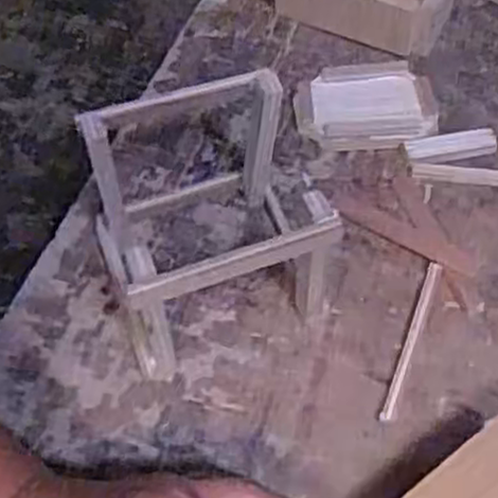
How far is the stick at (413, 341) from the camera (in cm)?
50.9
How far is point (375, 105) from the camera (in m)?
0.619
